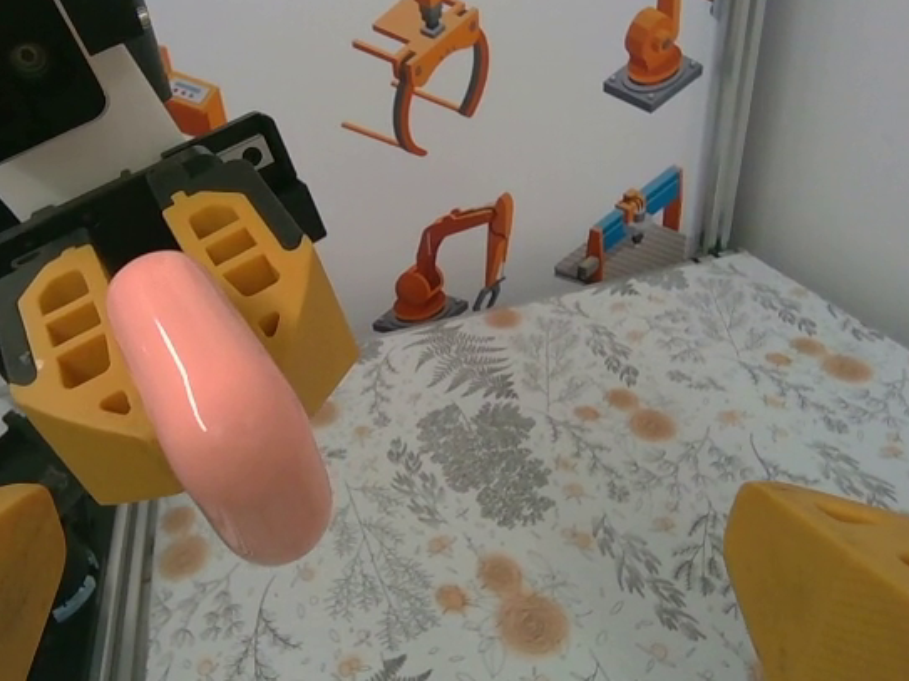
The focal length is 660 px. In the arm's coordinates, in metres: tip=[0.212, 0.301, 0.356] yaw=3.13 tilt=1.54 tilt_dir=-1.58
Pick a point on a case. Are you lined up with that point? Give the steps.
Case: pixel (213, 405)
Spot straight below the gripper: below the picture
Gap right in the picture ≈ -0.026 m
Gap up in the picture ≈ 0.012 m
Picture right, in the arm's axes = (cos(yaw), sin(yaw)) = (cos(3.13), sin(3.13)) = (-1.000, 0.012)
Picture up, in the arm's axes = (-sin(yaw), cos(yaw)) = (-0.012, -1.000)
Move = gap right · picture right + gap up · picture up = -0.026 · (-1.000, 0.012) + 0.012 · (-0.012, -1.000) = (0.026, -0.012) m
Goal = tip + move = (0.212, 0.301) + (0.026, -0.012) = (0.238, 0.289) m
Distance to move = √(0.026² + (-0.012)²) = 0.029 m
Lined up (within 0.02 m)? 0.029 ≥ 0.02, so no
